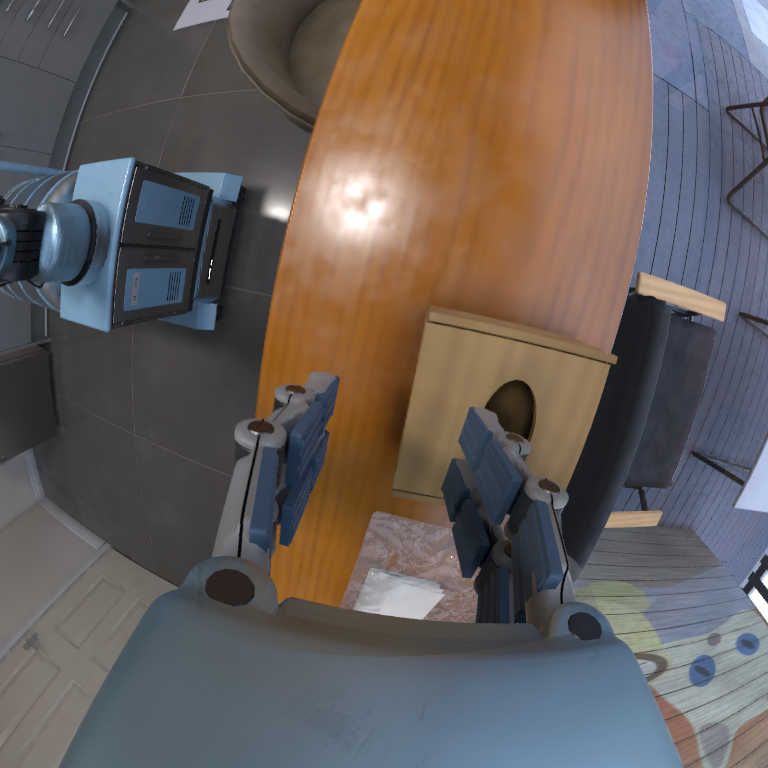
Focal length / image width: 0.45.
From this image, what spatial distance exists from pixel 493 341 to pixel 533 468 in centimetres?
8.8

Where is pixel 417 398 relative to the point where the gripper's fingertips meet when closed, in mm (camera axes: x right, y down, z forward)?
(15, -22, 56)

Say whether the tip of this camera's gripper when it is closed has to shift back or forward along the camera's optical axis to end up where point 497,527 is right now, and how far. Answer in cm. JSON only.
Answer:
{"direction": "back", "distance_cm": 2.6}

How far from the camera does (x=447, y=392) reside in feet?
0.652

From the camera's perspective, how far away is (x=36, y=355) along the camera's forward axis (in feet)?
4.064

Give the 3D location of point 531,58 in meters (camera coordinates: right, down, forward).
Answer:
(0.125, -0.277, 0.183)

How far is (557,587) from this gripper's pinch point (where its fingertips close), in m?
0.092

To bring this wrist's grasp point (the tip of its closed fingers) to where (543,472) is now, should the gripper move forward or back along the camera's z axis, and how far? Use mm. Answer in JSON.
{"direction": "forward", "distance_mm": 60}

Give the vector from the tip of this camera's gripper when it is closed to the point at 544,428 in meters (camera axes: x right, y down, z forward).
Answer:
(0.095, -0.003, 0.052)

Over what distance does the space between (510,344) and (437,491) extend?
0.342 feet

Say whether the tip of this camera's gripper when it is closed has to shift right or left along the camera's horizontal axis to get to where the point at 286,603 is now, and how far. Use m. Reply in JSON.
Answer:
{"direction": "left", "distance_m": 0.020}

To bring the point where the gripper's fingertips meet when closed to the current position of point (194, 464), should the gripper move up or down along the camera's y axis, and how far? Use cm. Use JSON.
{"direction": "down", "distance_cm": 34.0}

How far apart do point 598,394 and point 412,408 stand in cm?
11.8

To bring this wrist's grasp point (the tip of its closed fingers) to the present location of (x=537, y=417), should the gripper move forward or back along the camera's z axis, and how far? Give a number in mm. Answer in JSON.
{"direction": "forward", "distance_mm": 51}

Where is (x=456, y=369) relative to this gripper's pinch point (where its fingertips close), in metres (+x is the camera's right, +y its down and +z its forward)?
(0.037, -0.039, 0.049)

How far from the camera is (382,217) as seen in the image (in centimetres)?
24.1

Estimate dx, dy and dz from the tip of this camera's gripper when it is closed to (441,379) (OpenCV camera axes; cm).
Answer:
(2.9, -3.3, 5.1)

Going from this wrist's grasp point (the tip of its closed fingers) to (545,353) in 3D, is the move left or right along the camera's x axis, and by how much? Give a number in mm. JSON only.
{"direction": "right", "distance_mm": 89}

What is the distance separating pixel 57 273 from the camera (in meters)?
0.452

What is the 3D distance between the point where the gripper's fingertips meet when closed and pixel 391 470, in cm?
15.9
